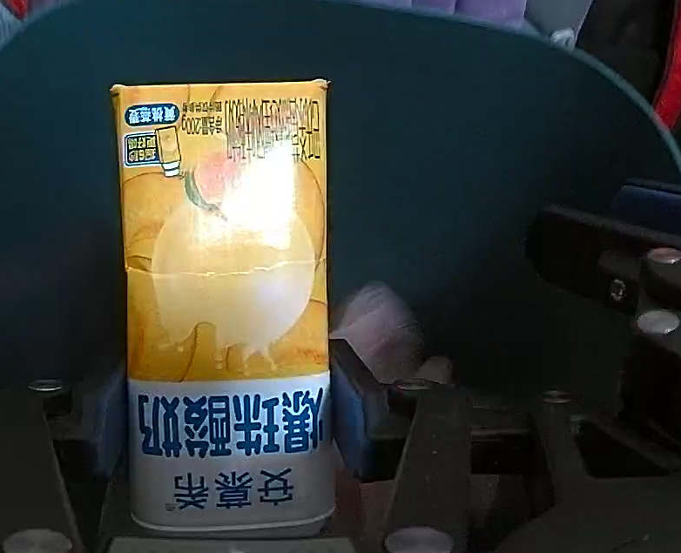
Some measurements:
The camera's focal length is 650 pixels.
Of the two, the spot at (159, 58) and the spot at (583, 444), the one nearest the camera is the spot at (583, 444).
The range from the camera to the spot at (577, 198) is 0.242 metres.
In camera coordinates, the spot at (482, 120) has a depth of 0.252 metres.
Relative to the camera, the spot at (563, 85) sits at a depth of 0.228 metres.
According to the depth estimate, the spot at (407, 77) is 0.243 metres from the camera.
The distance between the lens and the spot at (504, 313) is 0.291 metres.
